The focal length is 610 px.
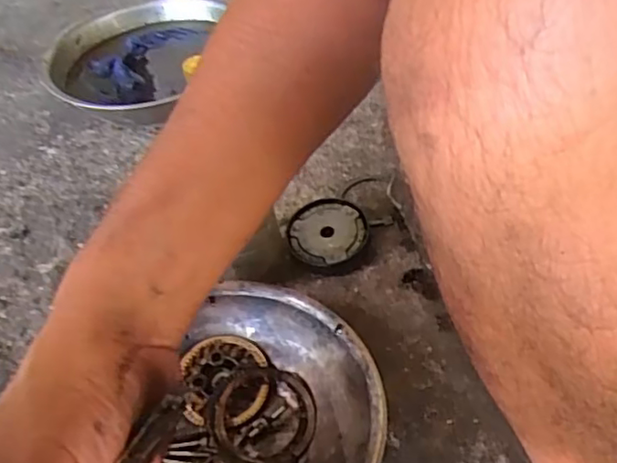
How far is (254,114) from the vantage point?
1.052 ft

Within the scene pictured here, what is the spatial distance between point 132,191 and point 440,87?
0.179 m

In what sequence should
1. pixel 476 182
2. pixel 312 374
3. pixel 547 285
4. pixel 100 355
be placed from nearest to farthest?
pixel 476 182 → pixel 547 285 → pixel 100 355 → pixel 312 374

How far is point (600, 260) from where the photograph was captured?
0.190 m

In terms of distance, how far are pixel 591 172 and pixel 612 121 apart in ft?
0.052

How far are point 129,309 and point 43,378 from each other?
0.151 ft

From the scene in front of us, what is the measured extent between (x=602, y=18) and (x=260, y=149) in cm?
20.4

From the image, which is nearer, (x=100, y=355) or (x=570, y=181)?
(x=570, y=181)

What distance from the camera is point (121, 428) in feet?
0.871

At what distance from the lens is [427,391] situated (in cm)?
65.8

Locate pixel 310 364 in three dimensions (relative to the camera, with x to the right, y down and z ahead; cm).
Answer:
(0.2, 14.4, 66.5)

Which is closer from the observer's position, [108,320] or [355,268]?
[108,320]

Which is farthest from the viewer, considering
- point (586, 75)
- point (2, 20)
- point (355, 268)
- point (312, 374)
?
point (2, 20)

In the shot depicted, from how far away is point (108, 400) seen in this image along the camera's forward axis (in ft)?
0.866

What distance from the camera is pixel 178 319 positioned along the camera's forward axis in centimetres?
31.0

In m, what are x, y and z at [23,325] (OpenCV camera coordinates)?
(-0.356, 0.117, 0.781)

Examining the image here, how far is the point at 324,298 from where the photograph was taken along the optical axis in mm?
764

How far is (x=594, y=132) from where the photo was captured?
16.2 centimetres

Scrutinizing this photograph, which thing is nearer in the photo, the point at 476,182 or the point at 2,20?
the point at 476,182

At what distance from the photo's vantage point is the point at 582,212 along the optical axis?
0.590 ft

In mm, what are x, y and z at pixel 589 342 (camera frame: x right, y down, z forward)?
(99, 39, 215)

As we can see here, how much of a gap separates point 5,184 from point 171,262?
2.593ft

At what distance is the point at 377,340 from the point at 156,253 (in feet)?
1.457
